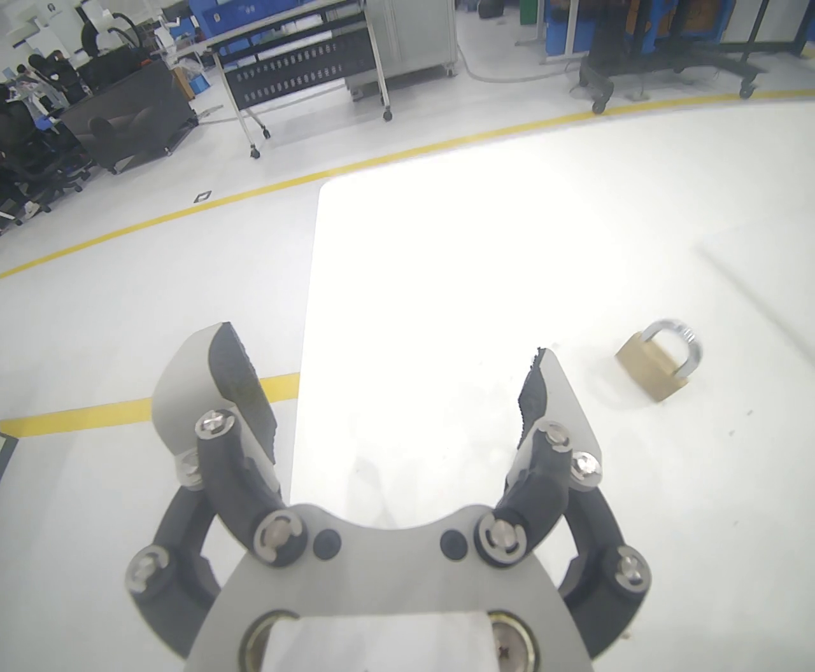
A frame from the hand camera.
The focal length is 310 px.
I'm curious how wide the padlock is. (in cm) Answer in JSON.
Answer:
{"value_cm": 4.1}
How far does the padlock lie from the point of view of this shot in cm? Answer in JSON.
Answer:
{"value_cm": 19.5}
